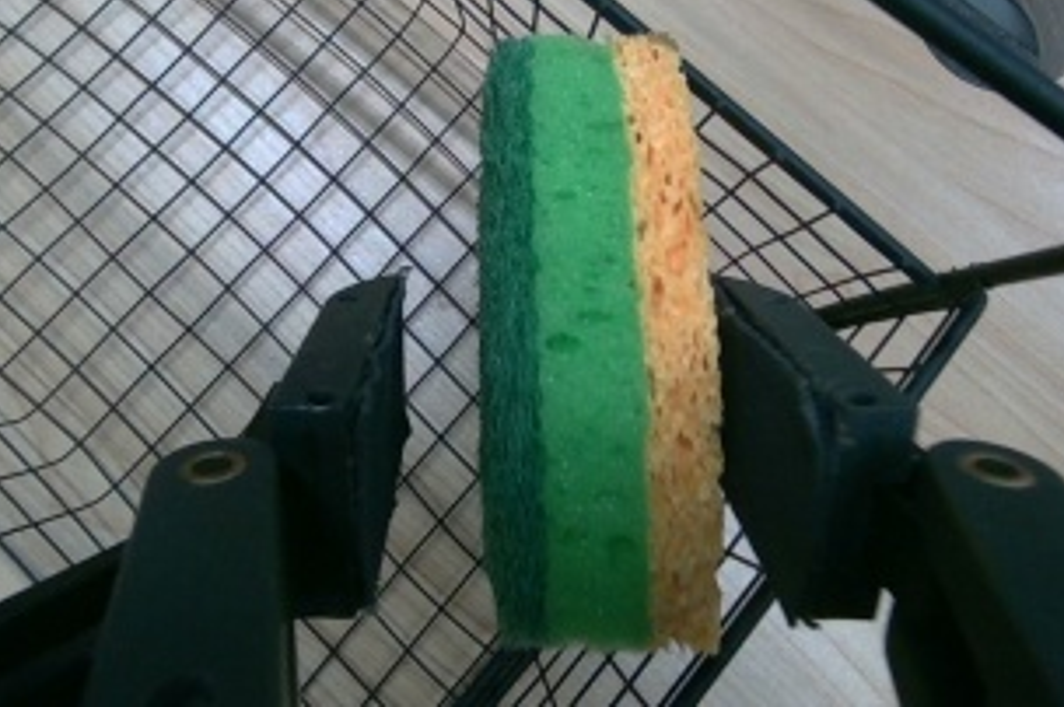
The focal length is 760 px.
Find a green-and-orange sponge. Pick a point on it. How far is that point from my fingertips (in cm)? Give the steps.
Where the fingertips would meet: at (549, 330), depth ≈ 11.2 cm
Green-and-orange sponge: at (600, 341), depth ≈ 7.9 cm
Forward = object depth − fingertip depth = 7.9 − 11.2 = -3.3 cm
Right of the fingertips ≈ 0.3 cm
Down from the fingertips ≈ -0.1 cm
Straight-line distance = √(forward² + right² + down²) = √((-3.3)² + 0.3² + (-0.1)²) = 3.3 cm
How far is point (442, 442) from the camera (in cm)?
18.2
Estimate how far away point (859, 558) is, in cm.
6.8
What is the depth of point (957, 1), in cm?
24.7
